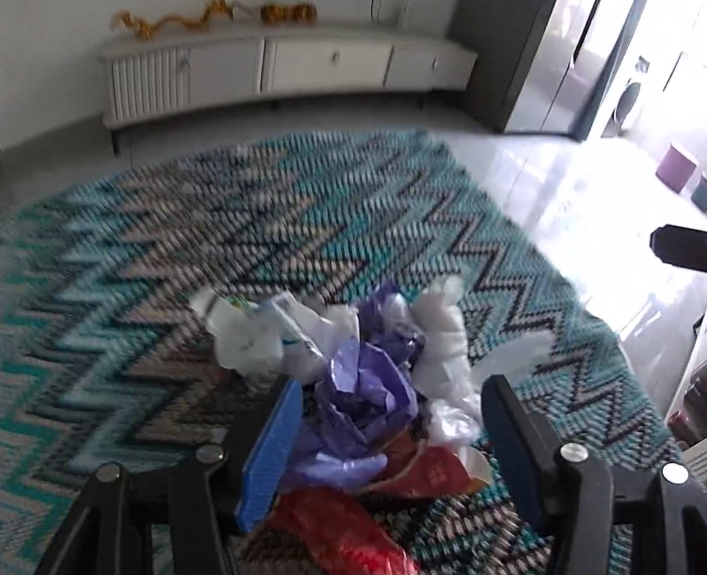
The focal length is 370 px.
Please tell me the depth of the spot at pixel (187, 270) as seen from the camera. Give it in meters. It's 0.250 meters away.
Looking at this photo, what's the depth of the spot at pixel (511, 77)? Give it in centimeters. Somewhere near 157.0 centimeters.
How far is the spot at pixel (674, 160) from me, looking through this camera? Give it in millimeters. Approximately 2085 millimeters.
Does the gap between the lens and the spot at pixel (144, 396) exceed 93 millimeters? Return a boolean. True
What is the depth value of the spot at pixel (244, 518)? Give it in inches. Depth: 2.5 inches.
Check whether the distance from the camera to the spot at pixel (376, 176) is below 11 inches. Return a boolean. False
